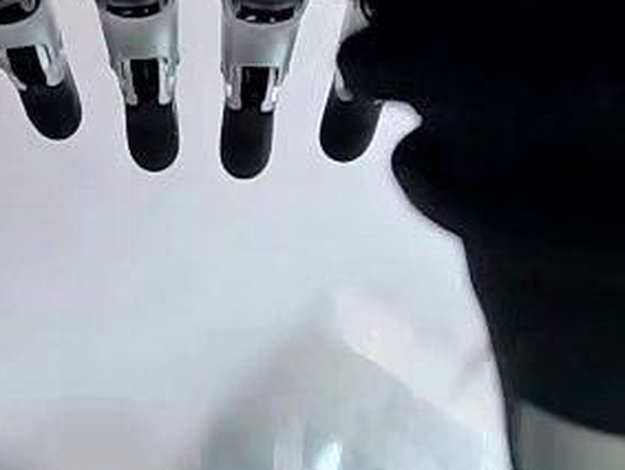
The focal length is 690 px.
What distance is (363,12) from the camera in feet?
0.303

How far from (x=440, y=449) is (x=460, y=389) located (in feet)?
0.113

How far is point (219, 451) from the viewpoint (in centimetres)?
40.6

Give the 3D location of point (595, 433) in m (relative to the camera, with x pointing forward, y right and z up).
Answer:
(0.103, 0.039, -0.028)

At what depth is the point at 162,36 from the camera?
181mm

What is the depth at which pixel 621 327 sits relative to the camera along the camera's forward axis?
0.090 m

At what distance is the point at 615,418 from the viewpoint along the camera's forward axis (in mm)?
100

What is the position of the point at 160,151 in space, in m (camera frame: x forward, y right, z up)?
(0.227, -0.051, 0.028)

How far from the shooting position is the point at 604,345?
0.093 m

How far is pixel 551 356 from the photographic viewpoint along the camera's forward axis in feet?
0.325

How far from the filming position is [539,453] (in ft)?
0.366

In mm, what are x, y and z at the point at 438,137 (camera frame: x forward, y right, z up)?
(85, 15, 11)

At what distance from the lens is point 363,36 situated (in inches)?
3.50
